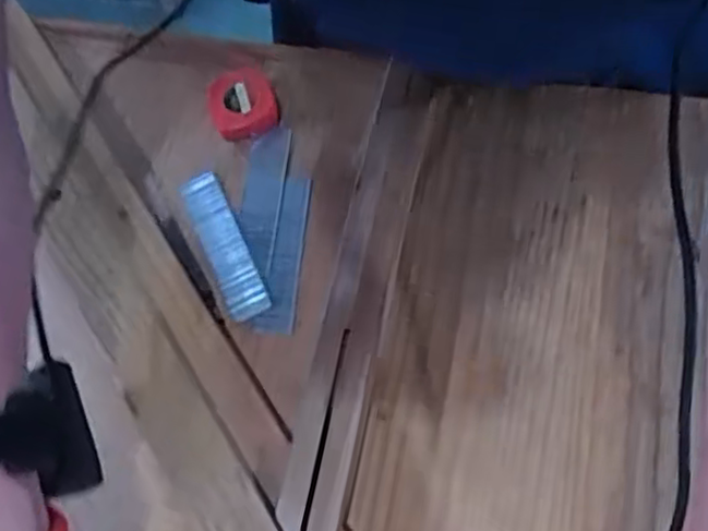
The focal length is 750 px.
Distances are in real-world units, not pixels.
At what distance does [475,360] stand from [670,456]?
0.122 m

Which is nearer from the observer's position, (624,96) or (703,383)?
(703,383)

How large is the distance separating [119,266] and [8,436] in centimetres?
17.4

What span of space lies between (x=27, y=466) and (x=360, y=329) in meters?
0.196

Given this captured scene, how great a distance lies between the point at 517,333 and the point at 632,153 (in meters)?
0.150

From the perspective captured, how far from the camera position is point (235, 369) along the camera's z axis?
1.516 feet

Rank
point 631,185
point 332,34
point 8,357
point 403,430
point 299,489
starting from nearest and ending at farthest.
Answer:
1. point 8,357
2. point 299,489
3. point 403,430
4. point 631,185
5. point 332,34

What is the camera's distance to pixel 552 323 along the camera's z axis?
0.480 m

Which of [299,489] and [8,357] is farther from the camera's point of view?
[299,489]

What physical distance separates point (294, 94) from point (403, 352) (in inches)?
8.29

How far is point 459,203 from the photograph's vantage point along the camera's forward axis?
1.686 feet

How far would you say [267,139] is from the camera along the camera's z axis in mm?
543

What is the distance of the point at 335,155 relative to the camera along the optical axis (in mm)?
537

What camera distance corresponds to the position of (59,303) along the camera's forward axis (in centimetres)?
45.4

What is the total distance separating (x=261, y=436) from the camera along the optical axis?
44.2cm

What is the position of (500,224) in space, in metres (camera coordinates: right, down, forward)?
(0.097, -0.028, 0.506)

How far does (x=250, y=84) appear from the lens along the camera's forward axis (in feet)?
1.764

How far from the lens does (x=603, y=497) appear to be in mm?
439

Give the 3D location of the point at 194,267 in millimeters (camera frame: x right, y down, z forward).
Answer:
(-109, 1, 507)

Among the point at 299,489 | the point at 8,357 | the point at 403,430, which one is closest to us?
the point at 8,357

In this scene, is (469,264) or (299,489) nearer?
(299,489)

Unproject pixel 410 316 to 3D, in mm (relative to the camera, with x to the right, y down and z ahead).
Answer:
(36, 33, 488)

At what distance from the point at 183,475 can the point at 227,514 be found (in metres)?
0.034
